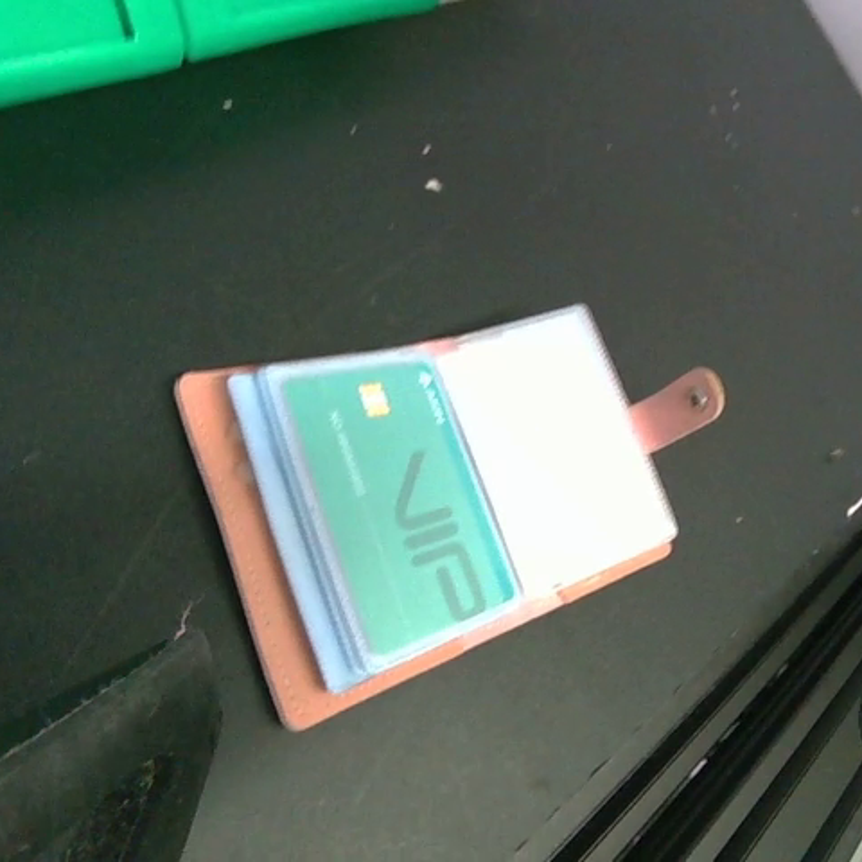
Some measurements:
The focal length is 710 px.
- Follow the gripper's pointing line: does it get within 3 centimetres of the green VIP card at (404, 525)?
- No.
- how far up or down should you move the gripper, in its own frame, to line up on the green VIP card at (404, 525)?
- The up/down offset of the green VIP card at (404, 525) from the tool axis, in the gripper's own frame, is 4.6 centimetres down.
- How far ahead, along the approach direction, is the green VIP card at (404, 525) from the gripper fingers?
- The axial distance from the jaws to the green VIP card at (404, 525) is 10.9 centimetres.
